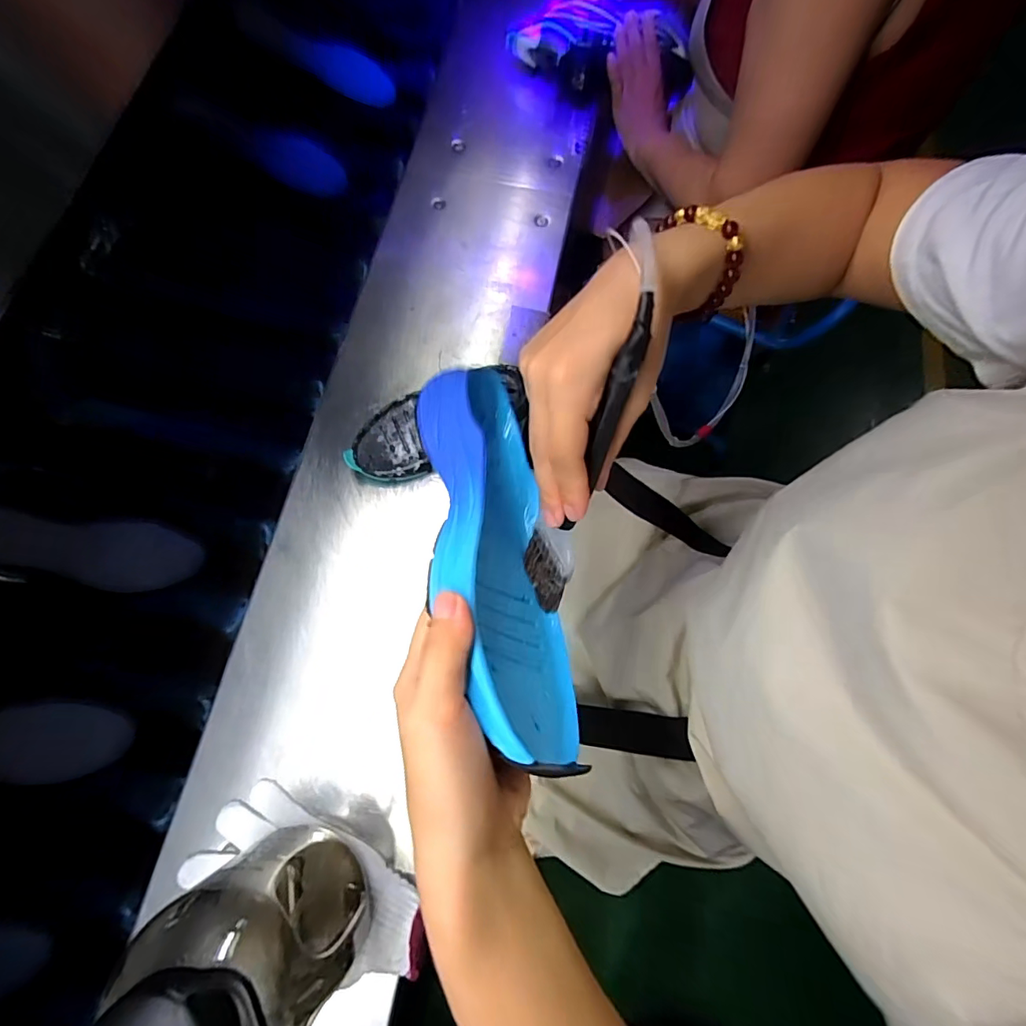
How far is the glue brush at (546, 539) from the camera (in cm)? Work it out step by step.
Edge pixels: (648, 225), (543, 611)
True size parallel to the image plane: about 21.0 cm
Size in pixels = sqrt((648 - 543)^2 + (611 - 225)^2) = 400 px
Focal length: about 490 px
Distance from the camera = focal length * true size / size in pixels = 490 * 21.0 / 400 = 25.7 cm
